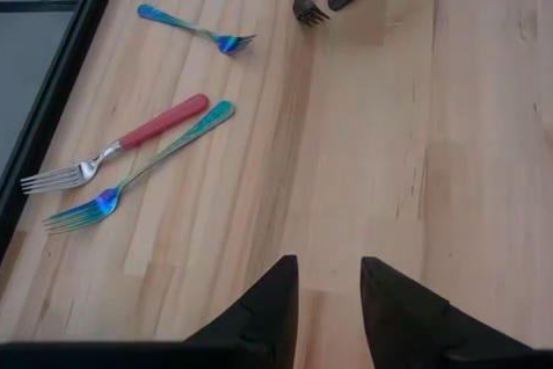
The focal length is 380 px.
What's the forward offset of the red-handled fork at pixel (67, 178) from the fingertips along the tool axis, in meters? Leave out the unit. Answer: 0.264
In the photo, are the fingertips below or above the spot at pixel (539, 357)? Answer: above
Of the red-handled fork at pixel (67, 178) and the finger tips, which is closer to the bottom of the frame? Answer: the finger tips
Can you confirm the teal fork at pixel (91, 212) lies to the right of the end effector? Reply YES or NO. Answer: NO
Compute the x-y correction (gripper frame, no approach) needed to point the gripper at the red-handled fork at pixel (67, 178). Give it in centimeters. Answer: left by 24.7 and down by 4.0
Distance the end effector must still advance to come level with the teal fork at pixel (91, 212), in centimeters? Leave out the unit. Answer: 23.5
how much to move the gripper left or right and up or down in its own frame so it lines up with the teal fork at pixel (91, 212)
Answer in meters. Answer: left by 0.213 and down by 0.066
